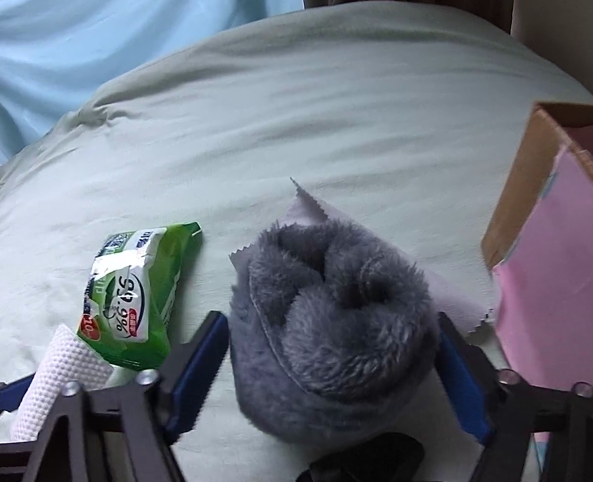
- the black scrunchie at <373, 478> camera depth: 8.6 centimeters.
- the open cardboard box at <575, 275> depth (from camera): 6.9 centimeters.
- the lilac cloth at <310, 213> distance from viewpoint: 18.5 centimeters.
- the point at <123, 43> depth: 56.5 centimeters.
